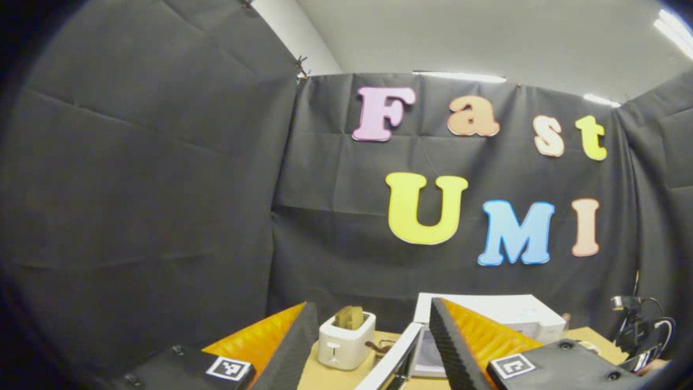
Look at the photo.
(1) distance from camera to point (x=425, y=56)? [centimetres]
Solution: ~252.4cm
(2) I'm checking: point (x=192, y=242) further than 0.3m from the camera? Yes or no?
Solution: yes
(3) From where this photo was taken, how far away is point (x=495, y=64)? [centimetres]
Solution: ~222.4cm
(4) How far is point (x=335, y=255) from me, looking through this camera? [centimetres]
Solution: ~105.2cm
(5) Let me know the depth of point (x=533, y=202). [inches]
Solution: ~36.3in
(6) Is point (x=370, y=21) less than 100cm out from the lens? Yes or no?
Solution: no
